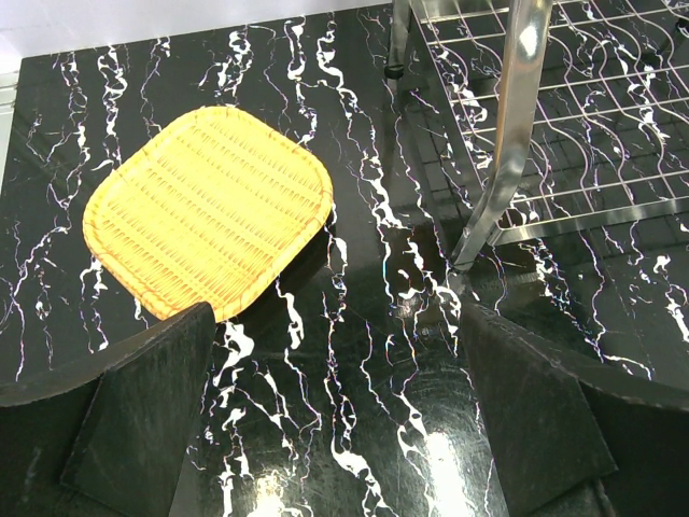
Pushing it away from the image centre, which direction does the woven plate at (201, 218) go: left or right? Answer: left
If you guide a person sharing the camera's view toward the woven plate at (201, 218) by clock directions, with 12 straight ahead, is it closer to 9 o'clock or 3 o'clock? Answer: 9 o'clock
